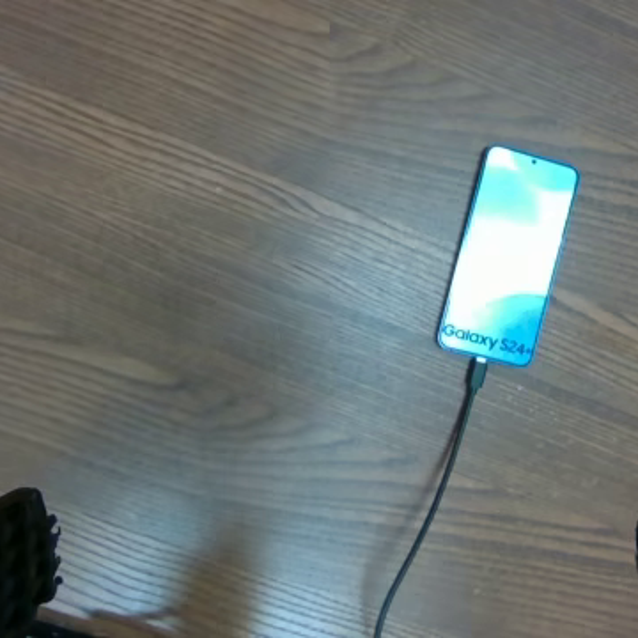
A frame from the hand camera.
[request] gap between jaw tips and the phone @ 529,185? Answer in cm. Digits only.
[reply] 39.1
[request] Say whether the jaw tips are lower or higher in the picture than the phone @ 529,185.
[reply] lower
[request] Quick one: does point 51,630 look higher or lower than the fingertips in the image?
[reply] lower
